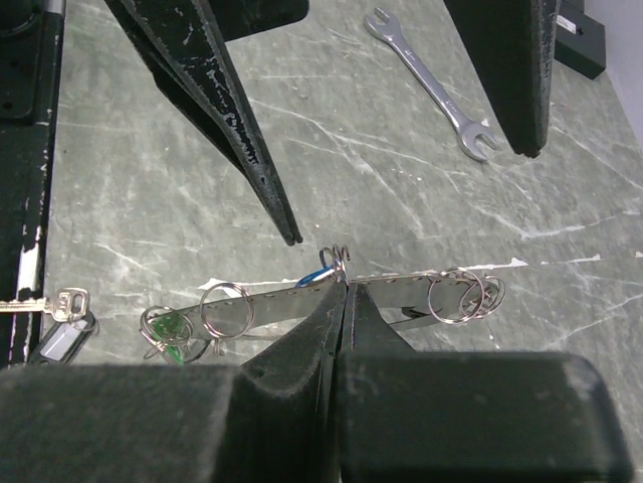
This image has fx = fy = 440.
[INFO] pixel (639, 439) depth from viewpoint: 0.404 m.
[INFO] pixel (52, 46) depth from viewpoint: 0.393 m.
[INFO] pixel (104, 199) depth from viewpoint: 0.358 m.
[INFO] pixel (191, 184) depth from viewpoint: 0.382 m.
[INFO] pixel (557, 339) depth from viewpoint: 0.421 m.
